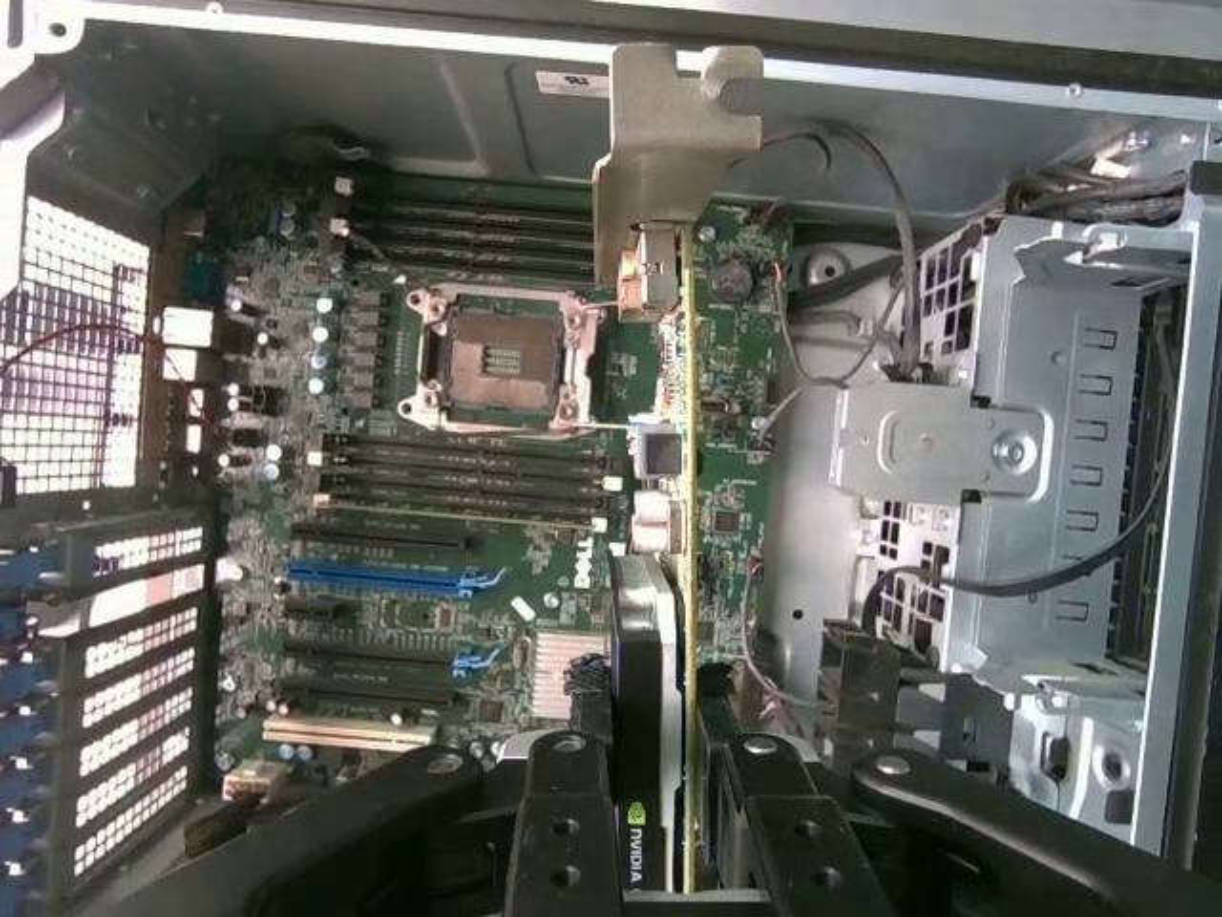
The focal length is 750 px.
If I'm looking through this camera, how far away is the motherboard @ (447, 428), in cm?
39 centimeters
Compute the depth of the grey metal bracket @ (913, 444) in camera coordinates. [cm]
31 centimeters
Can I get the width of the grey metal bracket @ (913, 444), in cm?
5 centimeters
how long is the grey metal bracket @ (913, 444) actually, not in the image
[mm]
87 millimeters
